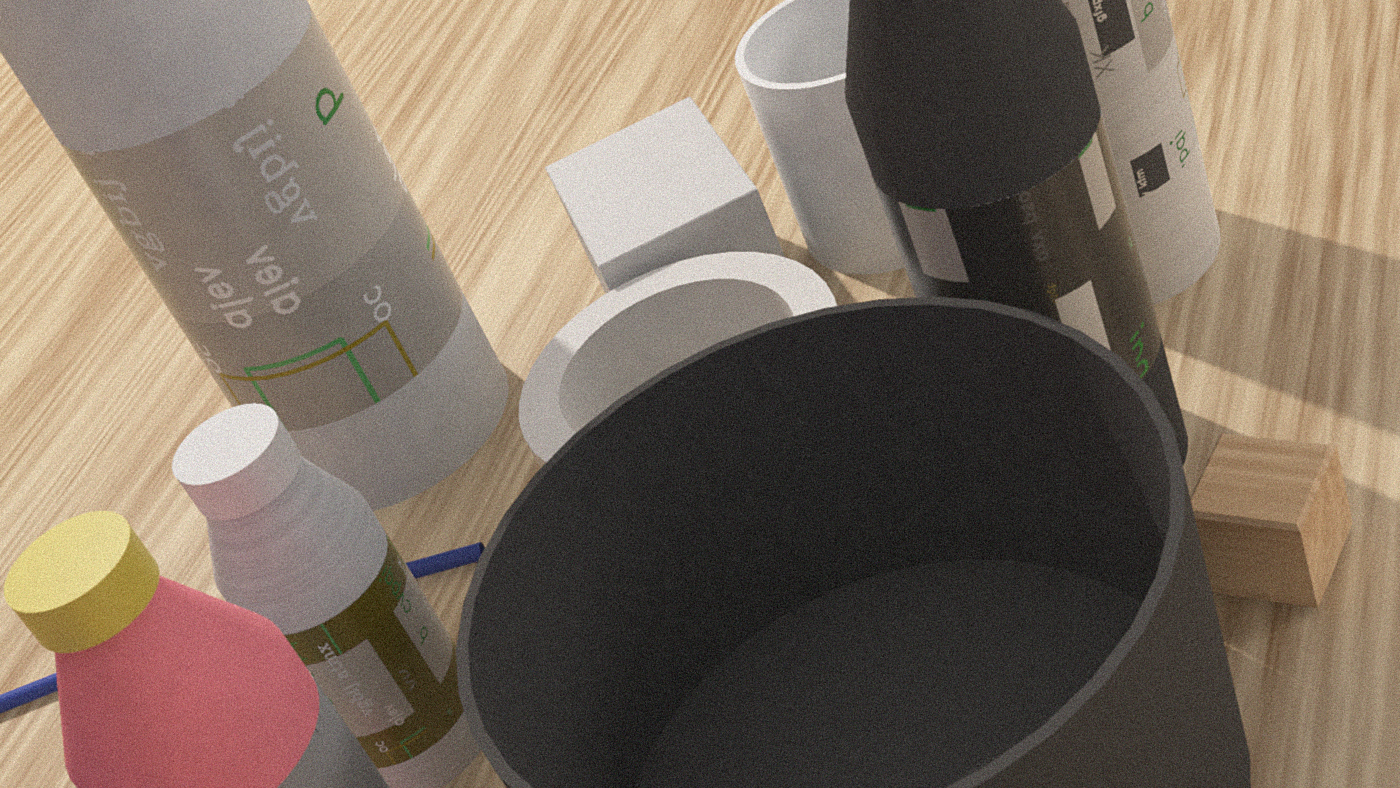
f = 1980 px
Answer this for the image: the point at column 212, row 392 closer to the camera than the bottle at column 330, row 592? no
Answer this for the image: the point at column 35, row 130 closer to the camera than the point at column 802, row 705? no
Answer this for the image: the point at column 1093, row 543 closer to the camera than the point at column 433, row 432? yes
Is the block at column 1271, row 518 more distant from the camera than 100 cm? no
Tell me how far into the scene the point at column 819, row 750 sits, measured from the camera. I need it in cm. 52.1 cm
Estimate the camera's range to the point at column 515, row 611. I need it in cm. 48.8 cm
